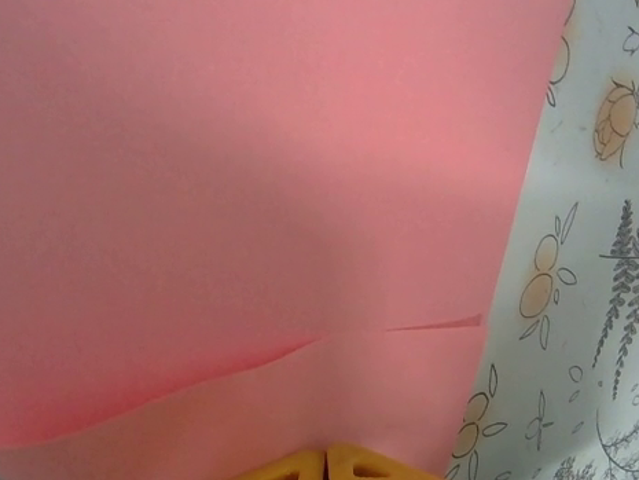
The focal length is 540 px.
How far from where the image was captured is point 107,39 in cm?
5.6

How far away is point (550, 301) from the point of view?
12.9cm

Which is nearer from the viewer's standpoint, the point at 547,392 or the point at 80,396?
the point at 80,396

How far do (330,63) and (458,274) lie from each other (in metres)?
0.05

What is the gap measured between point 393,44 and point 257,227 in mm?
34

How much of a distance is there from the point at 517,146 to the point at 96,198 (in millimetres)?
79

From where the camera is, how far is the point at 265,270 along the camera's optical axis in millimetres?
75

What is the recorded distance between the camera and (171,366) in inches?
2.73

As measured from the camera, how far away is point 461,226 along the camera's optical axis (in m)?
0.10

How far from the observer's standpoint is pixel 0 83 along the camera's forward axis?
0.05m

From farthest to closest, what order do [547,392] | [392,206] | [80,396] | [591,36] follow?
[547,392] → [591,36] → [392,206] → [80,396]

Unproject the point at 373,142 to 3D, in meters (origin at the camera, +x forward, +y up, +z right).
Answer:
(0.082, 0.015, 0.008)

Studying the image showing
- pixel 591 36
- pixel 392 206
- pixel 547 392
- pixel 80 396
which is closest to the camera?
pixel 80 396

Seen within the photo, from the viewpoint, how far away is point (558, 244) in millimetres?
125

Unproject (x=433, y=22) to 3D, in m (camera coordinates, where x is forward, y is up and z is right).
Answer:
(0.084, 0.033, 0.017)

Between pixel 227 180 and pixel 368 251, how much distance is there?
2.8 cm

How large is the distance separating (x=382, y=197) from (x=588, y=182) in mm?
66

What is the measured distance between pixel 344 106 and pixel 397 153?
13 mm

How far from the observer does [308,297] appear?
0.08 meters

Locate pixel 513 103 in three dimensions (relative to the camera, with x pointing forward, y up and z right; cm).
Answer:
(10.1, 2.5, 3.6)

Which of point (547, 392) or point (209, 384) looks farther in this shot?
point (547, 392)

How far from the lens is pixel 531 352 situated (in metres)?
0.13

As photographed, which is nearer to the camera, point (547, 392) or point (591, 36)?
point (591, 36)
